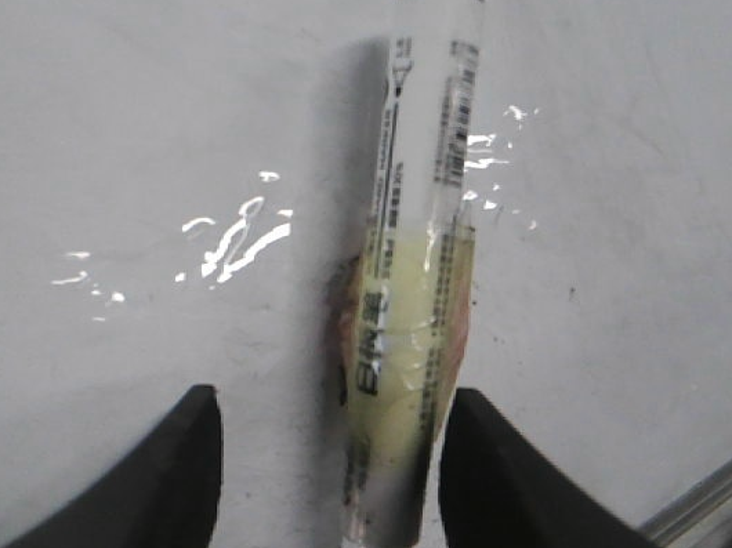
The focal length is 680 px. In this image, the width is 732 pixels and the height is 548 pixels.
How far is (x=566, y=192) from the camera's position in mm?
159

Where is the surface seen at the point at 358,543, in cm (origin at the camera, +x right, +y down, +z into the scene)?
(-0.1, 4.4, 11.4)

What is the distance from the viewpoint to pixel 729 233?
192mm

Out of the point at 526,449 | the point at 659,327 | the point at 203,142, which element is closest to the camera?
the point at 526,449

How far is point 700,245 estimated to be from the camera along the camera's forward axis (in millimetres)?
186

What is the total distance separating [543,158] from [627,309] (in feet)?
0.14

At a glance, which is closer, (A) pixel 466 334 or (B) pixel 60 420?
(B) pixel 60 420

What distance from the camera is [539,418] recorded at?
15.2 cm

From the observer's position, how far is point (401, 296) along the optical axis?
10.7cm

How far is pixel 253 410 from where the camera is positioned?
0.12 m

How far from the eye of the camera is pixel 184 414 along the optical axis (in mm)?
98

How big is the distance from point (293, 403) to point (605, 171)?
95 millimetres

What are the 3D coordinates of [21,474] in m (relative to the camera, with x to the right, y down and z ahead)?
(-0.053, 0.031, 0.105)

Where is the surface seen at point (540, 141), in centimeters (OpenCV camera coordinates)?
(4.0, -3.0, 15.5)

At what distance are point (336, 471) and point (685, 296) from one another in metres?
0.11

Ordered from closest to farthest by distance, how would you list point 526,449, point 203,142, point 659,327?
point 526,449
point 203,142
point 659,327

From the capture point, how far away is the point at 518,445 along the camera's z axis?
0.10 m

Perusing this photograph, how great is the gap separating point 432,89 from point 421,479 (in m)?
0.06

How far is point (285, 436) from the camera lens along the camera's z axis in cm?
12.4

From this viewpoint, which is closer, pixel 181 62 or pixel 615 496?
pixel 181 62

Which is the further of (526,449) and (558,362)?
(558,362)

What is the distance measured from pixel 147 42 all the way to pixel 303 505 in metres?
0.09
